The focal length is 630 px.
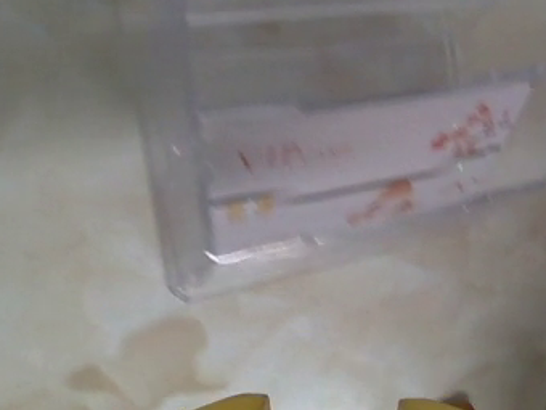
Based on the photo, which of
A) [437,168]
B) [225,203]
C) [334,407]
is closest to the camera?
[225,203]

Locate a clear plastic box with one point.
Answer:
(357,16)

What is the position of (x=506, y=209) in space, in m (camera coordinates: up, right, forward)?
(-0.002, 0.086, 0.225)

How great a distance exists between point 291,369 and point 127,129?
0.291ft

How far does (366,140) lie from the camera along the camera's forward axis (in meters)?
0.17

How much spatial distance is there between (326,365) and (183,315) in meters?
0.05

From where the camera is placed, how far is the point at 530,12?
22.4 cm

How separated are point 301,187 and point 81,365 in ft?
0.26

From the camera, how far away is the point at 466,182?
22.0cm

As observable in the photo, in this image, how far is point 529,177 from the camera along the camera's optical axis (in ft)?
0.75

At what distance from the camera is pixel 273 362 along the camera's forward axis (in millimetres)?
198

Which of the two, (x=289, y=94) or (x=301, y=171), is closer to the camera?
(x=301, y=171)

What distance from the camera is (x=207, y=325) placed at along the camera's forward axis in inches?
7.51

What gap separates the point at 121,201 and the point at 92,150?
0.63 inches

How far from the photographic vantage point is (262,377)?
19.7cm

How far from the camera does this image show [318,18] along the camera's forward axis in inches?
7.75

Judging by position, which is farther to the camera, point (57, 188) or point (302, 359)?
point (302, 359)

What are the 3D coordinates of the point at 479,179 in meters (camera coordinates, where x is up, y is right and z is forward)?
(0.009, 0.074, 0.219)
